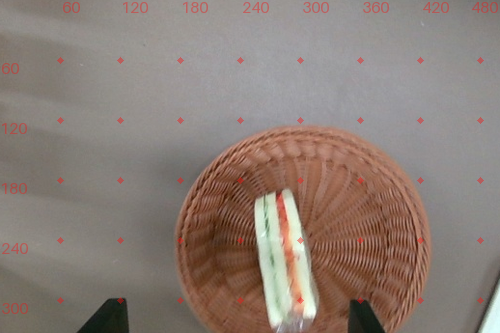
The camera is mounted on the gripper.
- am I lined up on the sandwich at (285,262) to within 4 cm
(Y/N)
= N
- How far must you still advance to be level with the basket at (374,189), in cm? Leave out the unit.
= 29
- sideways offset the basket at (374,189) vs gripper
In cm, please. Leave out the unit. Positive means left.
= -14
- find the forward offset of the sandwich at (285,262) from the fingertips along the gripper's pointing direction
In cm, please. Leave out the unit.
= 22
